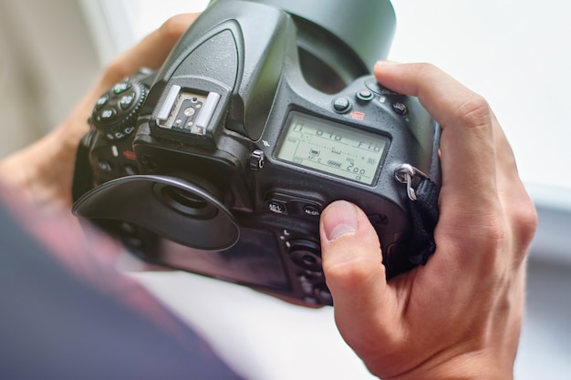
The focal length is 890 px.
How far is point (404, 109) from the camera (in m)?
0.366
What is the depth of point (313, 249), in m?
0.378
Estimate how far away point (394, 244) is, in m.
0.363
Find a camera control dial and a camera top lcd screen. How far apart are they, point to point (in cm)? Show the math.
Camera control dial: pixel (119, 109), depth ≈ 37.6 cm
Camera top lcd screen: pixel (332, 148), depth ≈ 36.1 cm
Difference in the image plane ≈ 9.0 cm
Depth difference = 37.6 - 36.1 = 1.5 cm
Straight-line distance = √(difference in the image plane² + depth difference²) = √(9.0² + 1.5²) = 9.1 cm
